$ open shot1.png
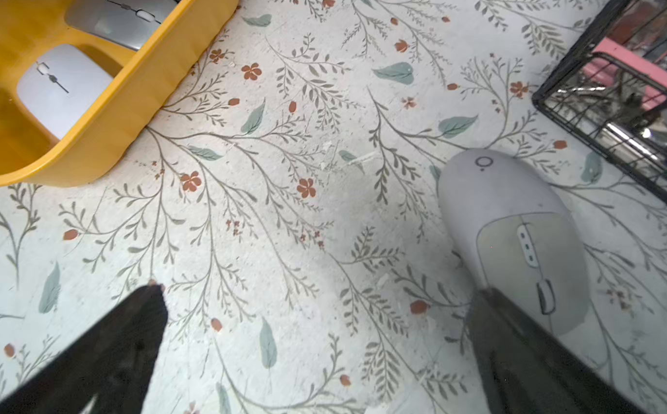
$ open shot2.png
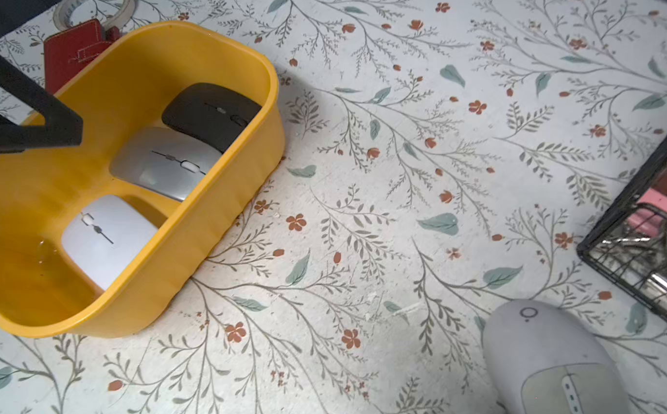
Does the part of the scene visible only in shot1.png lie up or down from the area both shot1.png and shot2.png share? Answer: down
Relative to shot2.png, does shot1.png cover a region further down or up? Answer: down
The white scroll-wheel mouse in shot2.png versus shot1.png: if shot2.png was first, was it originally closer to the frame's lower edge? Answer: yes
